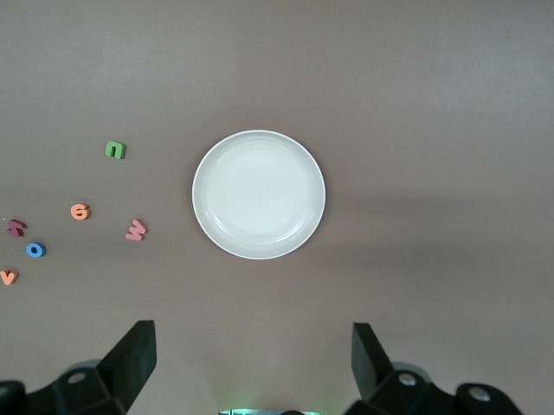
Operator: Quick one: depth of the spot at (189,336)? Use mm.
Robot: That's 594mm.
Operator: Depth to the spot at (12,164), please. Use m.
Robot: About 0.511m.
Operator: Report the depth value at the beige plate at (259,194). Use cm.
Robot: 51.9cm, roughly.
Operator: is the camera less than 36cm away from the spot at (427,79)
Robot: no
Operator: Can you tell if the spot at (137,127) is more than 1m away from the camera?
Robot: no
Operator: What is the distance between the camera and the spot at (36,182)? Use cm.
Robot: About 51.9cm from the camera.
